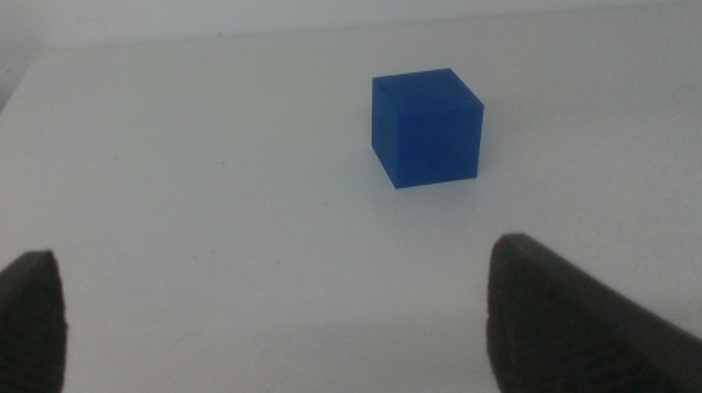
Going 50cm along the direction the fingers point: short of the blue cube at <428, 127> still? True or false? false
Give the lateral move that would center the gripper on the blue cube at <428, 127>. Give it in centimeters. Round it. right 9cm
